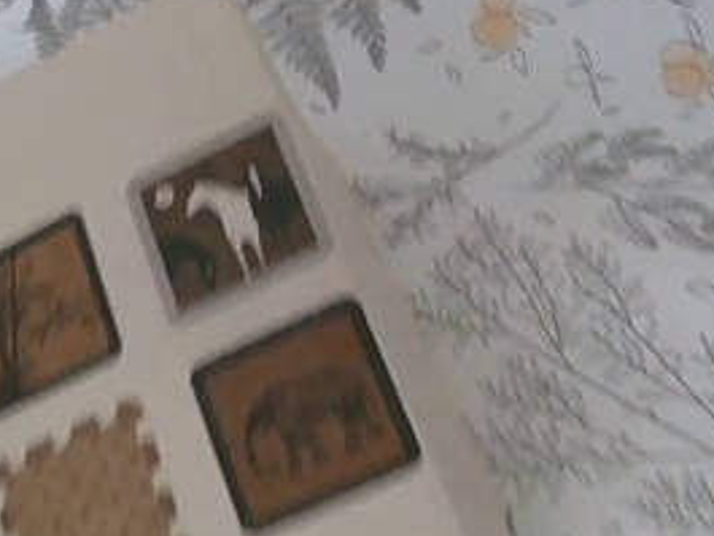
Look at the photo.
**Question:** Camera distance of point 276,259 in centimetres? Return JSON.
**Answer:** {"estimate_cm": 22.4}

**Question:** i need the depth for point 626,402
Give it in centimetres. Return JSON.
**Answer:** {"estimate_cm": 27.9}

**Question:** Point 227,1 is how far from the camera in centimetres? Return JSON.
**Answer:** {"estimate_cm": 25.1}

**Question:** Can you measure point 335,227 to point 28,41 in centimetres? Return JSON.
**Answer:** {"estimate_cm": 20.3}

